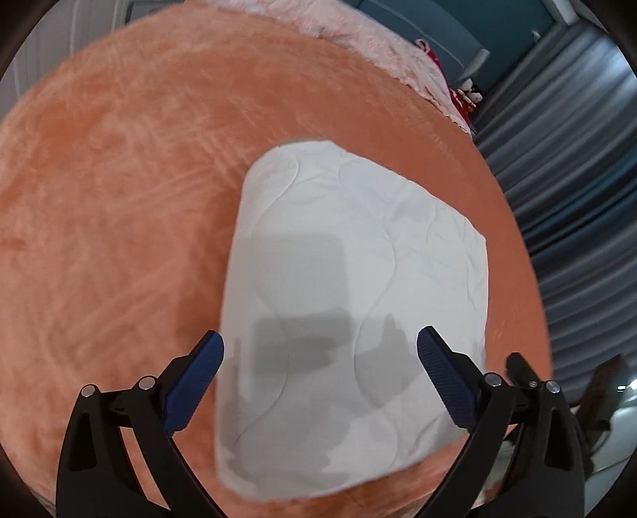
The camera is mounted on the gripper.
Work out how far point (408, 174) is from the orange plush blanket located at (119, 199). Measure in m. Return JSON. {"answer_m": 0.495}
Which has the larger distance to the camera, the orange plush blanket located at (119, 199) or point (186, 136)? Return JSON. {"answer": "point (186, 136)"}
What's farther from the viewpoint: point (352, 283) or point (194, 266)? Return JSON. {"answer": "point (194, 266)"}
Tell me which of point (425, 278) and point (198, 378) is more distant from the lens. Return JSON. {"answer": "point (425, 278)"}
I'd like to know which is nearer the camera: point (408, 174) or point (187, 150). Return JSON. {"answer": "point (187, 150)"}
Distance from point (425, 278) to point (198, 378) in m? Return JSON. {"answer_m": 0.174}
